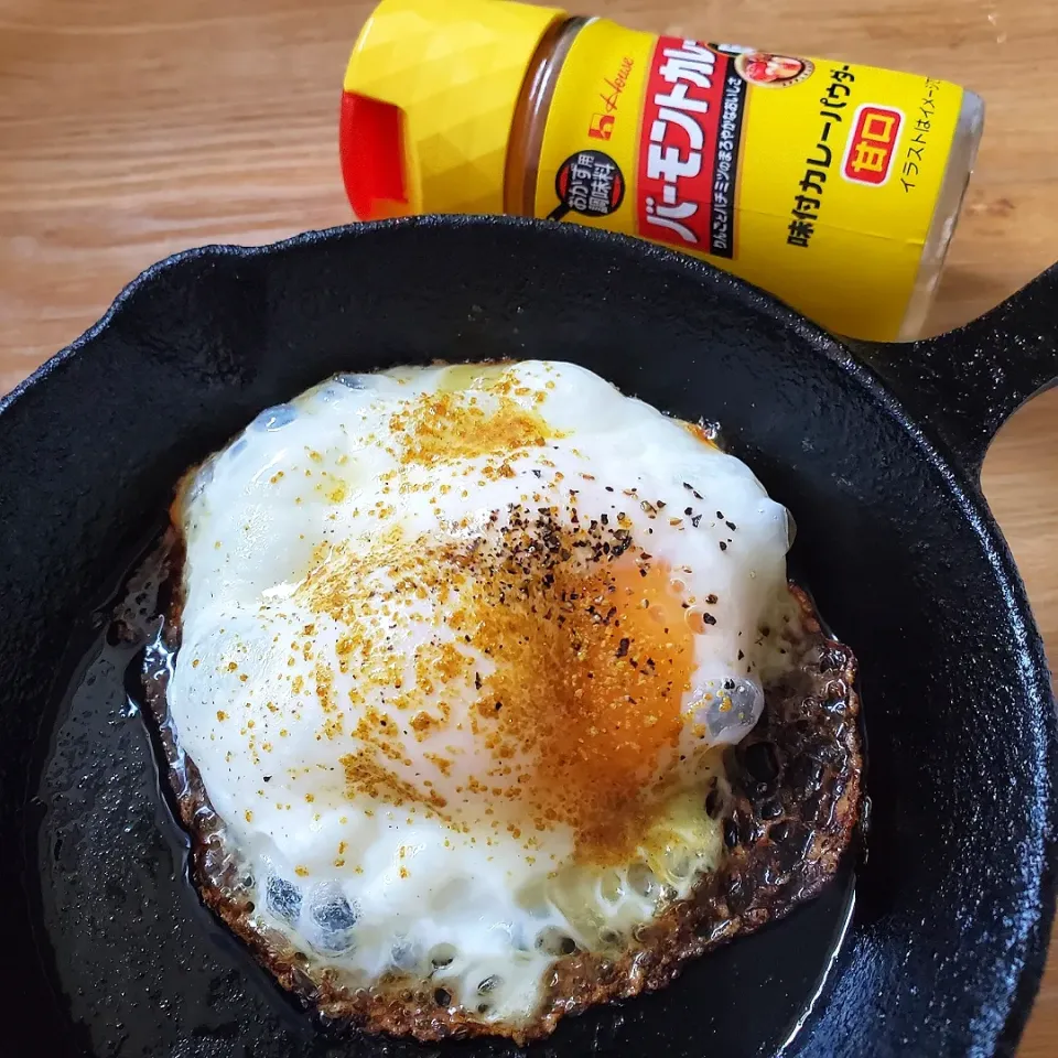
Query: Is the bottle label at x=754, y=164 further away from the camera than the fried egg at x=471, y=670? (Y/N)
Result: Y
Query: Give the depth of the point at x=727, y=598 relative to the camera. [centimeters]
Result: ~24.0 centimeters
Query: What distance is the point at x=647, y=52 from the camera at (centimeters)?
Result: ~26.9 centimeters
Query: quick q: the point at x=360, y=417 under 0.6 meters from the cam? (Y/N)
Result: Y
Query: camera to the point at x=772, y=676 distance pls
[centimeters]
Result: ~25.2 centimeters
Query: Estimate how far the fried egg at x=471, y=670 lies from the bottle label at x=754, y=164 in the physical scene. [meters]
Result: ~0.104 meters
